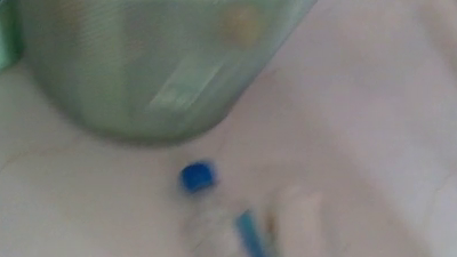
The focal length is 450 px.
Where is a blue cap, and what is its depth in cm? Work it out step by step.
Position in the image: (199, 176)
Edge pixels: (181, 183), (214, 171)
Span in the image = √((214 - 181)² + (183 - 171)²) = 35 px
True span ≈ 3.1 cm
Distance = focal length × true span / span in the image = 450 × 3.1 / 35 = 39.9 cm
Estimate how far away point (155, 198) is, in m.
0.405
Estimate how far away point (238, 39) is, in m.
0.295
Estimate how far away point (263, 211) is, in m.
0.441
